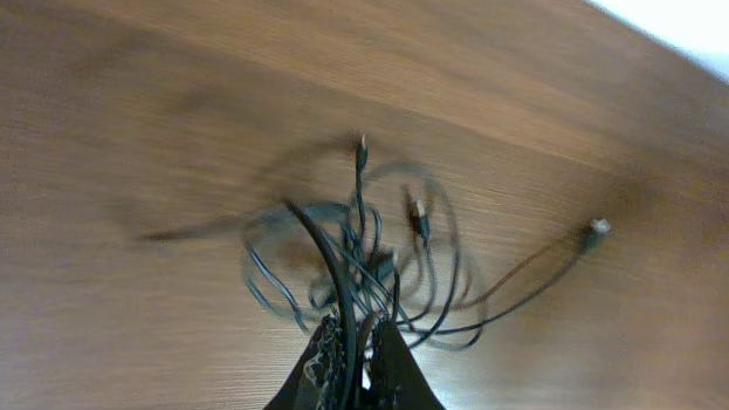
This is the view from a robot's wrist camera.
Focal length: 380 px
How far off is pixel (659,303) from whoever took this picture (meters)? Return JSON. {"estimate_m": 0.487}
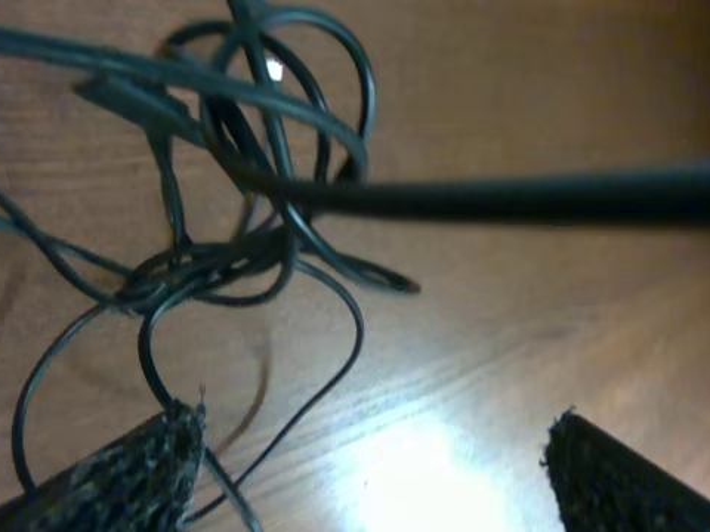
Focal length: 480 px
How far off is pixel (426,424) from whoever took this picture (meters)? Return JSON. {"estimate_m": 0.316}
